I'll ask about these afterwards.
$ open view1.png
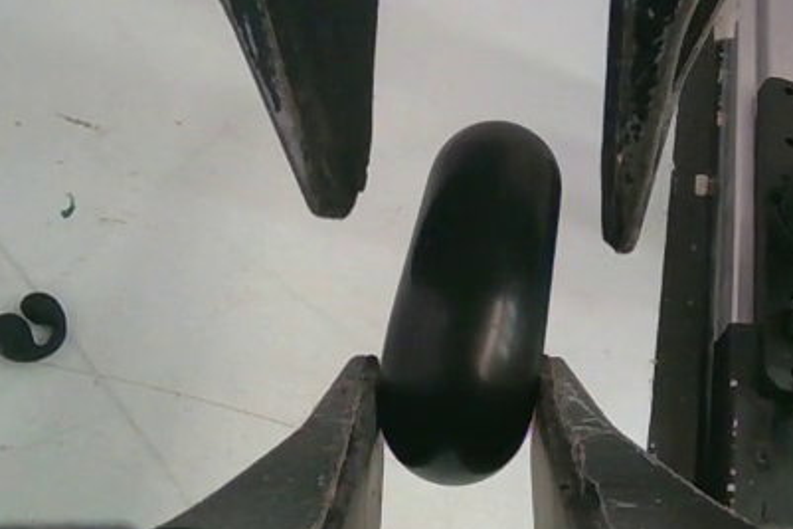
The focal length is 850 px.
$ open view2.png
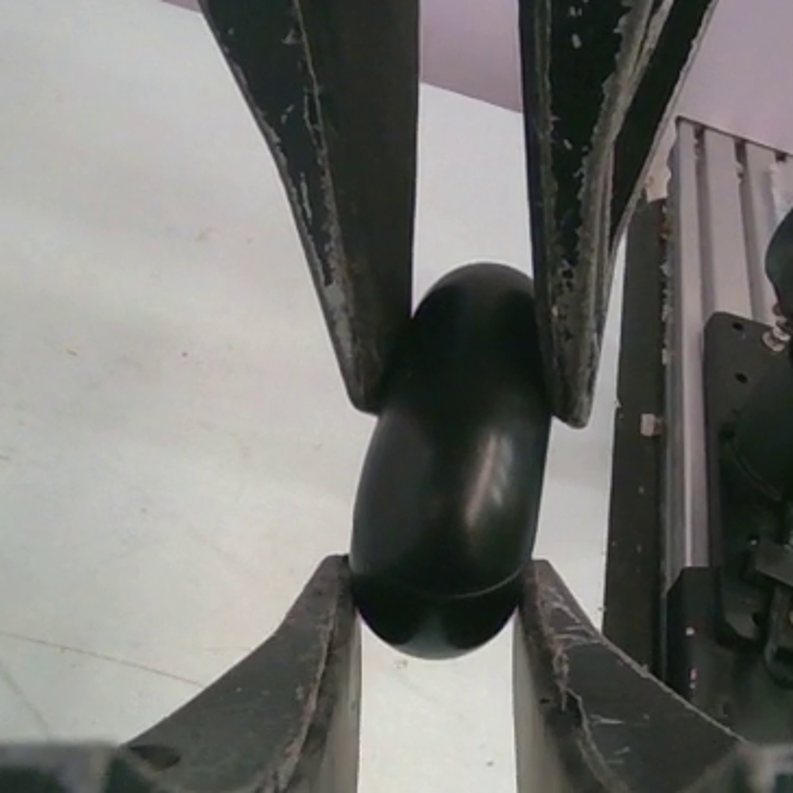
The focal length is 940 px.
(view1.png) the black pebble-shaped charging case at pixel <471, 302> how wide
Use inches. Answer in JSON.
{"value_in": 0.9}

